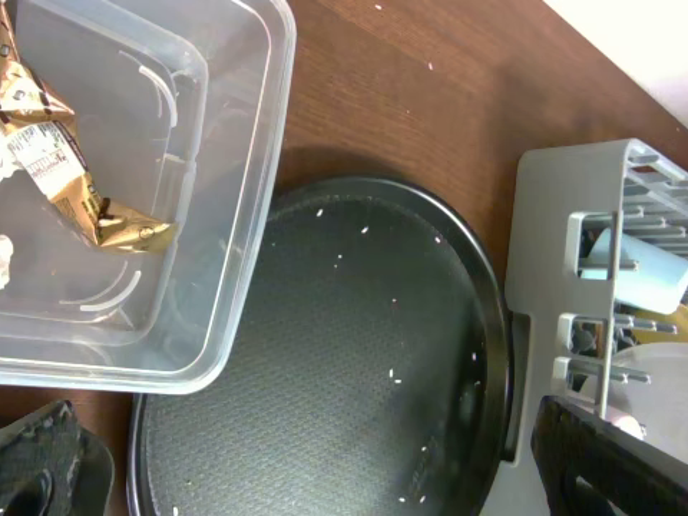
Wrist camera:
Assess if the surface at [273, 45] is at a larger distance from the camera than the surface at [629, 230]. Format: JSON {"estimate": false}
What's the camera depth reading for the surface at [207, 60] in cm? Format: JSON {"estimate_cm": 28.2}
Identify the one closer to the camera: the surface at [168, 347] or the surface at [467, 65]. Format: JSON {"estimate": "surface at [168, 347]"}
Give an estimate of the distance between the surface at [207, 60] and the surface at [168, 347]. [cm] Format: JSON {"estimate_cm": 17.5}
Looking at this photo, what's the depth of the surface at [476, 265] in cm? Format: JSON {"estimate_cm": 44.7}
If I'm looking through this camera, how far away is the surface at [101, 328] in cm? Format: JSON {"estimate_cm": 25.8}
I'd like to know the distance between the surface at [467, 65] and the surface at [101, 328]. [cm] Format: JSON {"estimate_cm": 40.1}
